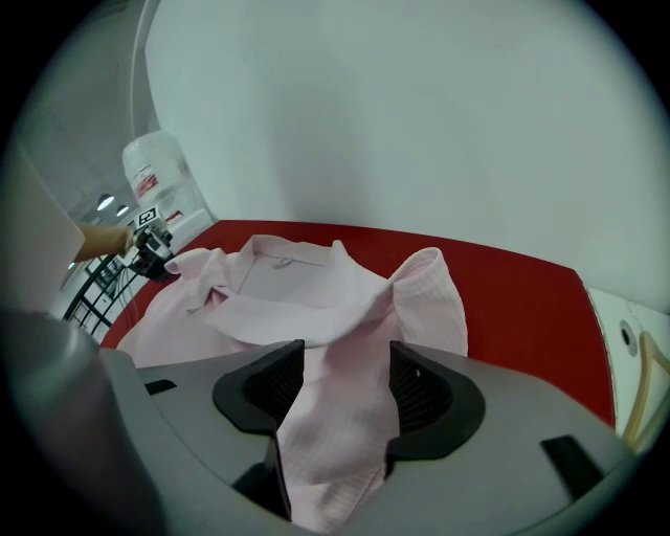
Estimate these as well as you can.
The spot at pixel (397, 183) sits 23.0cm from the camera.
The spot at pixel (412, 356) has a depth from the camera of 7.1cm.
From the viewpoint, the spot at pixel (347, 187) is farther than the spot at pixel (224, 385) by approximately 23.8cm.
The real-world distance between the spot at pixel (446, 242) and the spot at pixel (412, 356) is approximately 23.0cm.
